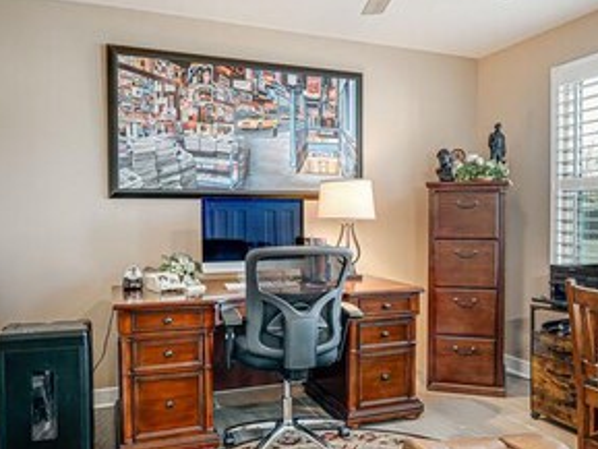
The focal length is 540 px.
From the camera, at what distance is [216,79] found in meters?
3.88

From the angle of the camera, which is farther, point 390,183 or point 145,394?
point 390,183

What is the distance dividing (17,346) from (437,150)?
3428 millimetres

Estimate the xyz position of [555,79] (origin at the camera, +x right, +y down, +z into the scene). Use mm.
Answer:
(1938, -1084, 4009)

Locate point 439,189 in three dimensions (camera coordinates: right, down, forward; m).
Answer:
(1.05, -0.26, 3.96)

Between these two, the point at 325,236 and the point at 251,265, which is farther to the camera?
the point at 325,236

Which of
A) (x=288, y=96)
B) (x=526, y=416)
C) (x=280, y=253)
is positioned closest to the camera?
(x=280, y=253)

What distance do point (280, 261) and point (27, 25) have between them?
2326 mm

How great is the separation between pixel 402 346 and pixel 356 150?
5.41 ft

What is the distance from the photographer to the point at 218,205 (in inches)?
140

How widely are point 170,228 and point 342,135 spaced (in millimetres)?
1488

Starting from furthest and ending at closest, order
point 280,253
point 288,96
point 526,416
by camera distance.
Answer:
point 288,96 → point 526,416 → point 280,253

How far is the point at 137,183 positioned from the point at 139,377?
140 centimetres

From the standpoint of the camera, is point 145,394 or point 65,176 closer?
point 145,394

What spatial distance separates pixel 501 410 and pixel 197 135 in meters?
2.79

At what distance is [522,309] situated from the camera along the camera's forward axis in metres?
4.35

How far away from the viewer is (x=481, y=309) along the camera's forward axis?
151 inches

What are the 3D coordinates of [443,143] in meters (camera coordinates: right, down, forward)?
(1.26, -0.69, 4.64)

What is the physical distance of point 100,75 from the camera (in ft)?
12.1

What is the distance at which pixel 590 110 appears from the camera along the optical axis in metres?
3.76

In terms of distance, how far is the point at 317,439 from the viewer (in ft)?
9.37

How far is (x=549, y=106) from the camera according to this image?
408cm

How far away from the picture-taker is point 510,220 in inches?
176
